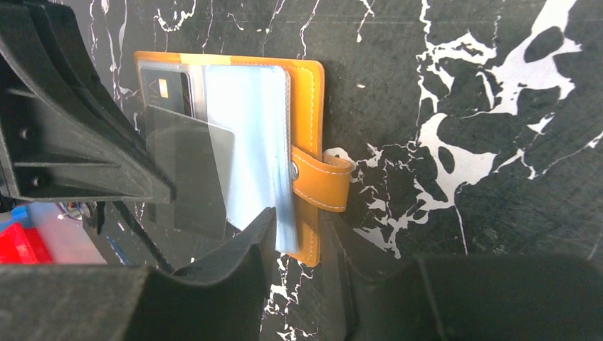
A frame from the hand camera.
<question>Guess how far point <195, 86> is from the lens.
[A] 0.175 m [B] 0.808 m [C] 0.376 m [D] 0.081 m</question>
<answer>A</answer>
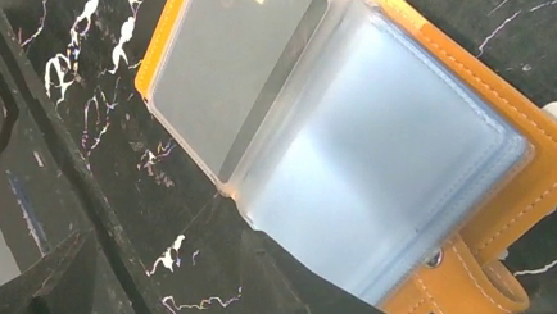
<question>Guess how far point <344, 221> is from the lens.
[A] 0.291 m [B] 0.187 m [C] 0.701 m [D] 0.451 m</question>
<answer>B</answer>
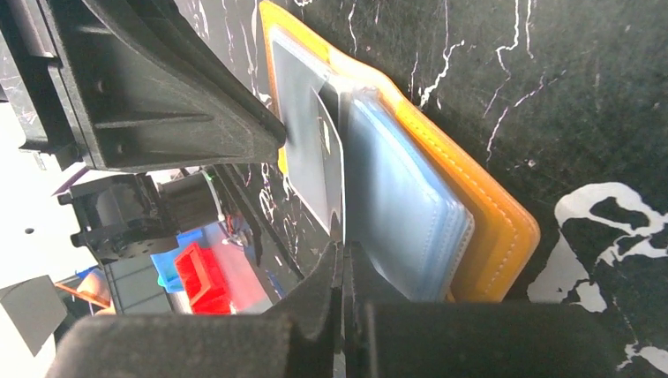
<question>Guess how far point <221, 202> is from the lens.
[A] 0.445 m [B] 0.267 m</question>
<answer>A</answer>
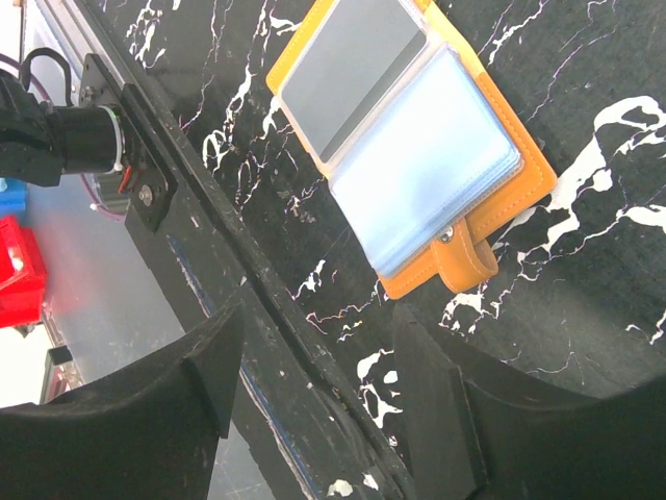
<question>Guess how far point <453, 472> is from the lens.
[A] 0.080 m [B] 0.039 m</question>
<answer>A</answer>
